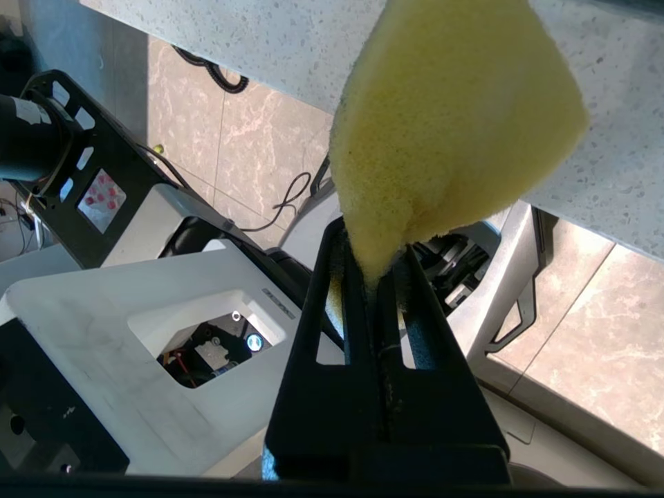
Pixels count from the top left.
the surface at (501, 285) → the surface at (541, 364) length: 440 millimetres
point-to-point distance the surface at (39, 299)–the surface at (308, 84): 216 millimetres
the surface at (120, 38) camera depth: 1757 millimetres
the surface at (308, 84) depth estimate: 315 millimetres
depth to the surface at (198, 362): 480 millimetres
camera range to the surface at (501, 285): 978 millimetres
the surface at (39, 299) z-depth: 233 millimetres
